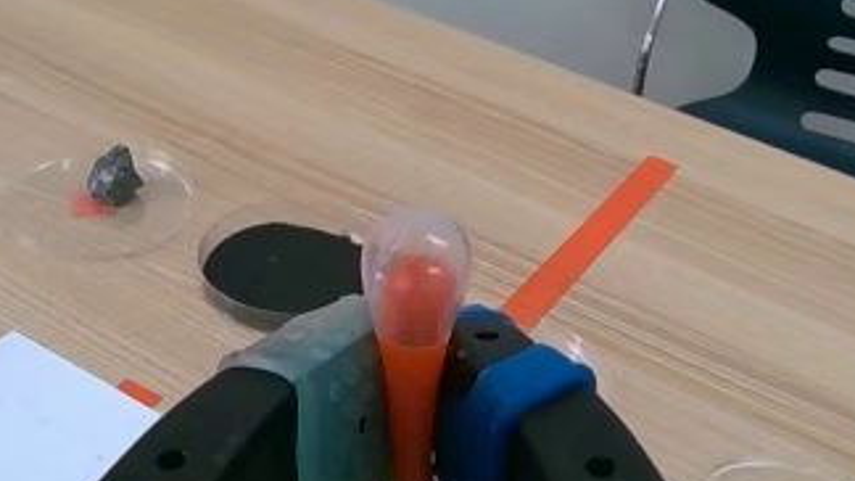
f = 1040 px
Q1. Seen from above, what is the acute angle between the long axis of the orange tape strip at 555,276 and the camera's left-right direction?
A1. 56°

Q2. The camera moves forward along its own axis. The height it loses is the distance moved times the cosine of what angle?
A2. 53°

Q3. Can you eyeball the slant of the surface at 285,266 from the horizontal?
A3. 1°

